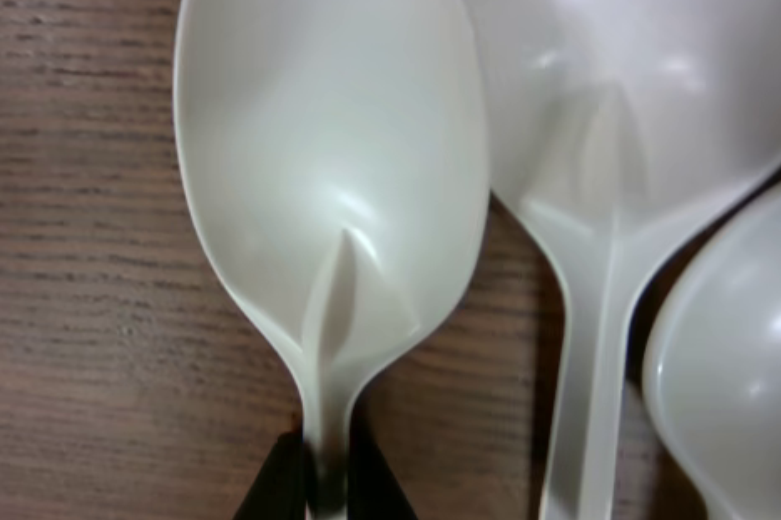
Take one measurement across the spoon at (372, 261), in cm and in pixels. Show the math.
Actual size ≈ 3.7 cm
Opposite edges: (211, 261), (475, 261)
Size in the image = 475 - 211 = 264 px
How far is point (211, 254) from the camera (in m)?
0.078
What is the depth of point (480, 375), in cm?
8.6
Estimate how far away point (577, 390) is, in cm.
8.3
